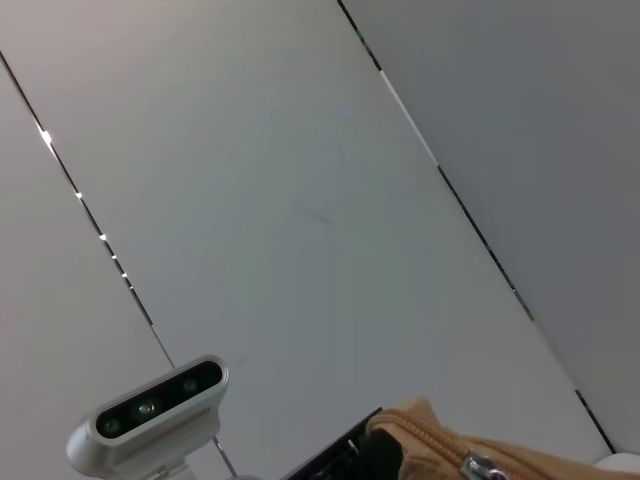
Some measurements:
The distance from the camera to the surface at 300,178 exceeds that to the surface at 30,444 by 10.6 cm.
From the lens, the surface at 214,197 is about 77.0 cm away.
Going straight from the surface at 300,178 to the surface at 87,238 covers 27.2 cm.
The estimated depth of the surface at 573,414 from the camera is 77.1 cm.
The vector from the surface at 30,444 to the surface at 573,426 has a length of 64.7 cm.
Between the surface at 558,48 and the surface at 87,238, the lens is nearest to the surface at 558,48.
The range from the camera to the surface at 573,426 is 76.8 cm.
The real-world distance between the surface at 214,197 and the surface at 558,48 is approximately 42.8 cm.
